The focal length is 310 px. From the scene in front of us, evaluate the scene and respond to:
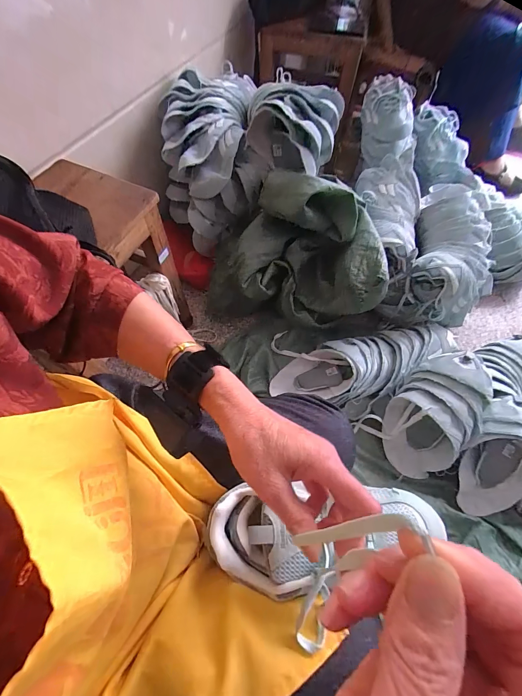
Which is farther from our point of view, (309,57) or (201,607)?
(309,57)

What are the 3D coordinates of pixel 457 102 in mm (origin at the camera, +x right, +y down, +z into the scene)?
(747, -932, 1176)

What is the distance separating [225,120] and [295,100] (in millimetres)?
196

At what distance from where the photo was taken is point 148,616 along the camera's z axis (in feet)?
0.928

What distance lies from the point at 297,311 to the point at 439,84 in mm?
1033

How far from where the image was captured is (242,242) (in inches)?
31.10

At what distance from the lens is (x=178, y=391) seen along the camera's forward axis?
0.874 feet

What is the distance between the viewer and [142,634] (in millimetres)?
275

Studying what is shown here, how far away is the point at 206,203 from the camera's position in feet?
2.718

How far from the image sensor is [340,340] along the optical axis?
81.0cm

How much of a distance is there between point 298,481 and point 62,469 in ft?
0.545

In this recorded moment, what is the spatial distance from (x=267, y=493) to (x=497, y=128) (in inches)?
59.70

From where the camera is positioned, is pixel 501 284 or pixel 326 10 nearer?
pixel 501 284

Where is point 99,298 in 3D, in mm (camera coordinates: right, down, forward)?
(-139, -43, 267)

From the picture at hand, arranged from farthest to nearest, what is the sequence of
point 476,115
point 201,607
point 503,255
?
1. point 476,115
2. point 503,255
3. point 201,607

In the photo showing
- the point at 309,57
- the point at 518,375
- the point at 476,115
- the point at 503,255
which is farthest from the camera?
the point at 309,57

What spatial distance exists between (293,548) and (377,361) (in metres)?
0.555

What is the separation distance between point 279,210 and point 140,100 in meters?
0.510

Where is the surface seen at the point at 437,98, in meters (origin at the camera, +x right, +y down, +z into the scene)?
(0.668, -0.943, 1.168)

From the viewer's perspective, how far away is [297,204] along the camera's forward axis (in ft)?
2.271

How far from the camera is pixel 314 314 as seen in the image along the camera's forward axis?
2.707ft

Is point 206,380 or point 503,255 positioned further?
point 503,255

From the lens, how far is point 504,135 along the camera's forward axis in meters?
1.109
